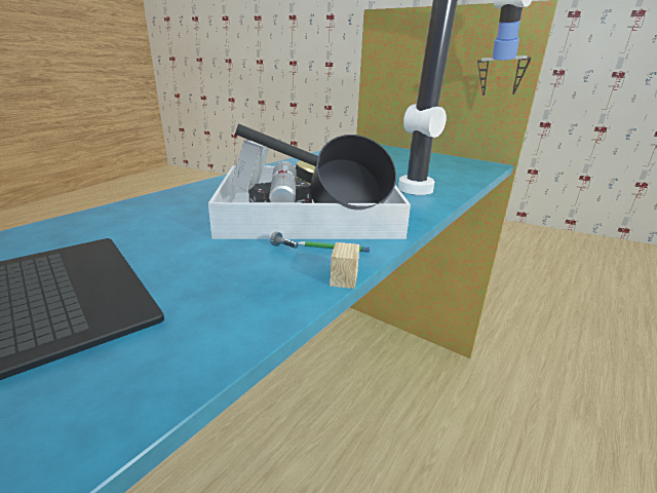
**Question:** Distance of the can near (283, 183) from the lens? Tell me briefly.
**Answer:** Approximately 78.2 centimeters.

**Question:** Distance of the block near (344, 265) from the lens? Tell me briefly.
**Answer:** Approximately 60.9 centimeters.

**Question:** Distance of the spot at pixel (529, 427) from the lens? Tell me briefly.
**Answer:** Approximately 149.7 centimeters.

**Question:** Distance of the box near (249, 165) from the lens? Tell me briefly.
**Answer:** Approximately 77.3 centimeters.

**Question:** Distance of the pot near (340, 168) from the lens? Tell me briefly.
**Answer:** Approximately 88.9 centimeters.

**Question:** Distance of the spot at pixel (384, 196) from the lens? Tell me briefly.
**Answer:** Approximately 84.4 centimeters.

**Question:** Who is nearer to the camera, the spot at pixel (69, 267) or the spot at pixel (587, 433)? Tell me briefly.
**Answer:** the spot at pixel (69, 267)

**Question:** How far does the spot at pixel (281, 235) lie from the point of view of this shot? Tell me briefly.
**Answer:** Close to 76.0 centimeters.

